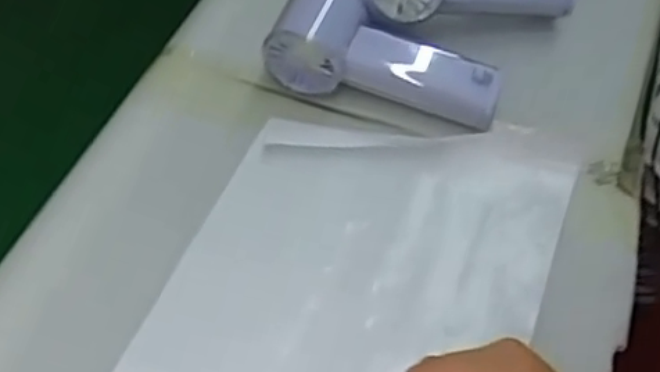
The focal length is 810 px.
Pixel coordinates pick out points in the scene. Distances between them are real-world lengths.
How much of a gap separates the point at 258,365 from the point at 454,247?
13.2 centimetres

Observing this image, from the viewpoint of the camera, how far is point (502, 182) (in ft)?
1.58

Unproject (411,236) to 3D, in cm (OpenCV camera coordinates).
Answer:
(4.7, 2.9, 46.8)

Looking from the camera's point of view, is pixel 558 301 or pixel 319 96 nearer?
pixel 558 301

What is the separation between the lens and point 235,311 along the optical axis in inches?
17.26

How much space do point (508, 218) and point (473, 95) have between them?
0.09m

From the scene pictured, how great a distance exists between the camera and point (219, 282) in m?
0.45

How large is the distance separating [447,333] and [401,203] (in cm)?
8.0

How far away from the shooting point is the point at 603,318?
0.44 metres

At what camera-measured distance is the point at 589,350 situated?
0.43m

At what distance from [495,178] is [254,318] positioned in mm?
165

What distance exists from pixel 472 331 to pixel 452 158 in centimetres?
10.3

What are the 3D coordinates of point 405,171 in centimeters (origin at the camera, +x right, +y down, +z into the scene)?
(4.5, -0.9, 48.5)

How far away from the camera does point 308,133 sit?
1.661 feet

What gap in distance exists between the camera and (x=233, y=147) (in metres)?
0.55

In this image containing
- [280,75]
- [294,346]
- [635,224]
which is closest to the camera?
[294,346]

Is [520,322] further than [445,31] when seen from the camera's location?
No

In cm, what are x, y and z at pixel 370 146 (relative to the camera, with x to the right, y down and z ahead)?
(2.5, -2.4, 49.6)

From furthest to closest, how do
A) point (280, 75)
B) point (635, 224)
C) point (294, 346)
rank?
point (280, 75) > point (635, 224) > point (294, 346)

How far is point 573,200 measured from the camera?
0.48 metres

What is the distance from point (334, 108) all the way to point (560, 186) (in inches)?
5.99

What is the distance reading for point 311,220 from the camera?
0.47 metres

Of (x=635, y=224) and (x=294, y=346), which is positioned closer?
(x=294, y=346)
